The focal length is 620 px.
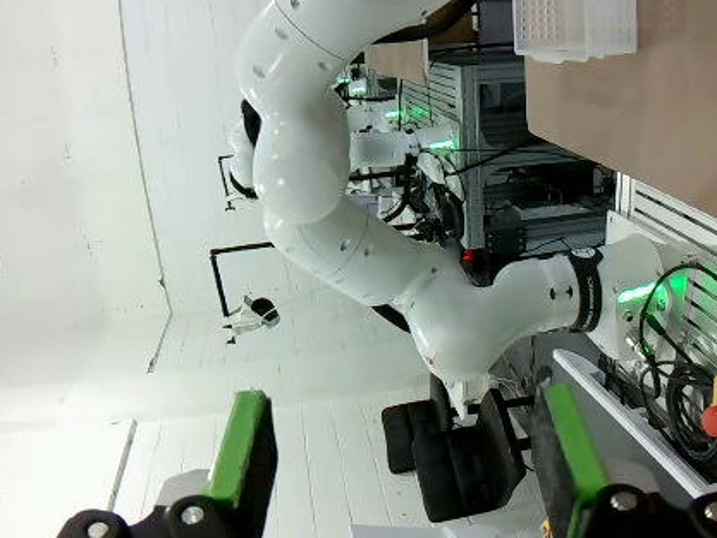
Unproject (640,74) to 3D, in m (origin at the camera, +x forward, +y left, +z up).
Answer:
(0.639, -0.322, 0.221)

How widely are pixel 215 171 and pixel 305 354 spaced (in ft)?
5.365

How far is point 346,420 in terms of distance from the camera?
12.154ft

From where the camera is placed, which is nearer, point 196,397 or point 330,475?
point 330,475

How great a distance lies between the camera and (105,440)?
3.555 m

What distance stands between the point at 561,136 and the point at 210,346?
13.338ft

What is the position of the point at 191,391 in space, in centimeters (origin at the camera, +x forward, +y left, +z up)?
(406.2, 112.7, -82.7)

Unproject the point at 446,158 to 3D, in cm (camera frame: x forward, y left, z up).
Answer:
(187.6, -26.8, 33.7)

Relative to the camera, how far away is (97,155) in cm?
461.5

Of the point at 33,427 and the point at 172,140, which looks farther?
the point at 172,140

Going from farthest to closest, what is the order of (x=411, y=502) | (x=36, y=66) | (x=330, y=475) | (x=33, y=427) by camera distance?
(x=36, y=66), (x=33, y=427), (x=330, y=475), (x=411, y=502)

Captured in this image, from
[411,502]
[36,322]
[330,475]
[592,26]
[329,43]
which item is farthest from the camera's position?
[36,322]

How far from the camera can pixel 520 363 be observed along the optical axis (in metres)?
3.345

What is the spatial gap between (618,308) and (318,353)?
3728mm

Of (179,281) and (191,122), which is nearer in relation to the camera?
(191,122)

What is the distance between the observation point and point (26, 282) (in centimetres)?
479.7

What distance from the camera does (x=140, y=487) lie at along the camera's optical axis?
318.7 cm

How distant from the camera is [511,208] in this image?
2.244 metres

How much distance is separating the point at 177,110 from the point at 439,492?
11.505ft

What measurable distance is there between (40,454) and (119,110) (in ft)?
8.662

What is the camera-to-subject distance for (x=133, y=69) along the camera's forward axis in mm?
4450

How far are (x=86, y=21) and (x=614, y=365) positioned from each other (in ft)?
15.127

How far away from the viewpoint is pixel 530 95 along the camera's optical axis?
0.961 meters
